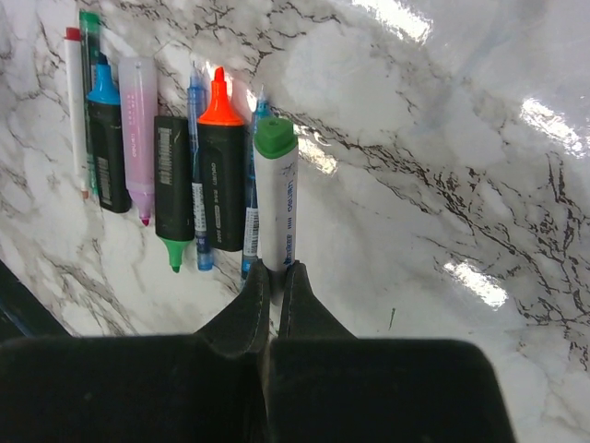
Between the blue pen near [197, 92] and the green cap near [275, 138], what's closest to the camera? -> Closer: the green cap
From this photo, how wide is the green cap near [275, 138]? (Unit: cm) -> About 1.2 cm, judging by the image.
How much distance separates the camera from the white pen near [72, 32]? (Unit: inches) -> Roughly 8.5 in.
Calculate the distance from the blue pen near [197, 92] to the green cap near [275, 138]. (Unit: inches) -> Around 4.7 in.
